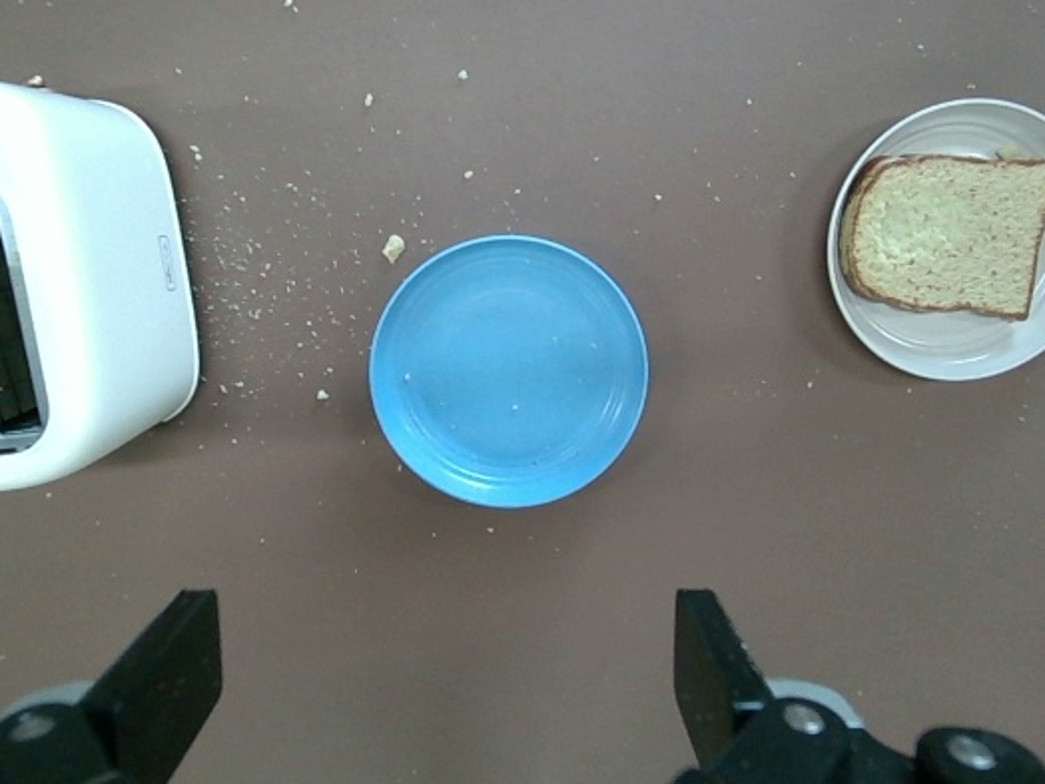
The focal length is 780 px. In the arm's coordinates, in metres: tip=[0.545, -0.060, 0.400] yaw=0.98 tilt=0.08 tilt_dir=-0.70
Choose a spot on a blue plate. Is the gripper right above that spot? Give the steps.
Blue plate: pixel (509, 368)
Spot straight below the gripper: (489, 305)
Error right in the picture ~ 0.013 m
Error up in the picture ~ -0.047 m
Picture right, in the arm's axes = (cos(yaw), sin(yaw)) = (cos(0.98), sin(0.98)) = (0.557, 0.830)
Picture up, in the arm's axes = (-sin(yaw), cos(yaw)) = (-0.830, 0.557)
Move = error right * picture right + error up * picture up = 0.013 * (0.557, 0.830) + (-0.047) * (-0.830, 0.557) = (0.046, -0.015) m
New position = tip + move = (0.545, -0.060) + (0.046, -0.015) = (0.591, -0.075) m
Distance to move = sqrt(0.046**2 + (-0.015)**2) = 0.048 m
Lined up (within 0.02 m)? 0.048 >= 0.02, so no
